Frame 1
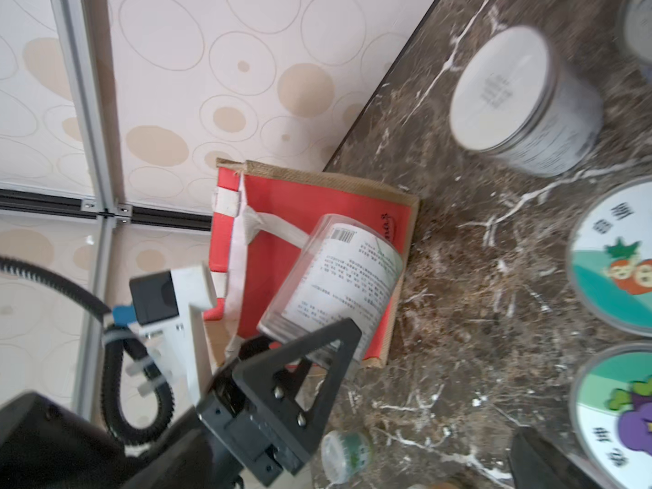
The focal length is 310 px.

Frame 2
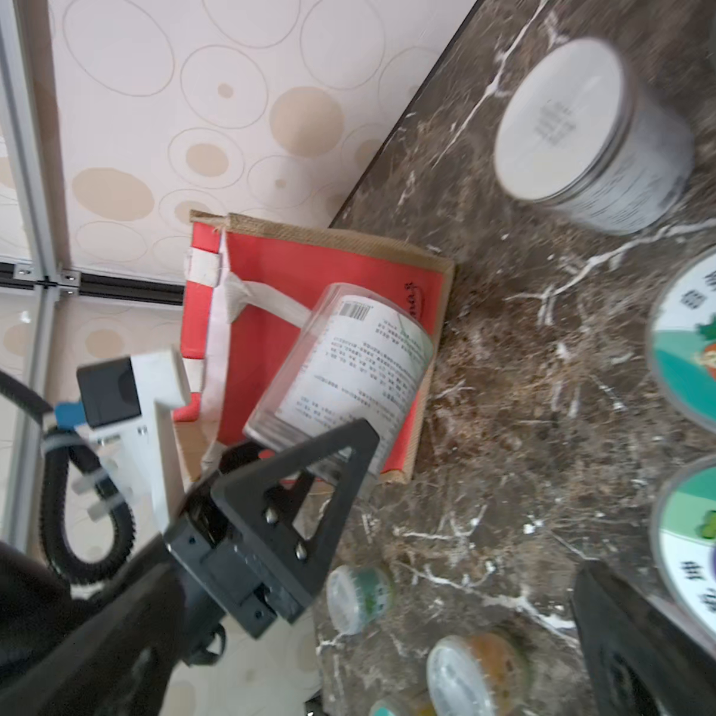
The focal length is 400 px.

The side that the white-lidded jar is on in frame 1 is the right.
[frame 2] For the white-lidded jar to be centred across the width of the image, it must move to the left.
